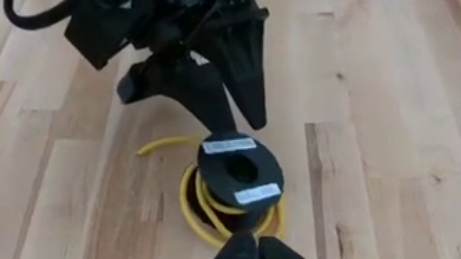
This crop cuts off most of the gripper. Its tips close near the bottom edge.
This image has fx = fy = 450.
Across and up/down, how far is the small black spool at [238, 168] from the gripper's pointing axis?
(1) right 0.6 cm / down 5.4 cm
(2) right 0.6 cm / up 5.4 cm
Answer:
(1) right 0.6 cm / down 5.4 cm
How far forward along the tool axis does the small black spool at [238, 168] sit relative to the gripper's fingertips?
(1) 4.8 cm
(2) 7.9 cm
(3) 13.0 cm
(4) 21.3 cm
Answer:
(4) 21.3 cm
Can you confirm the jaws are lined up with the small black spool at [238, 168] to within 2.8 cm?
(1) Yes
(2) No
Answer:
(2) No
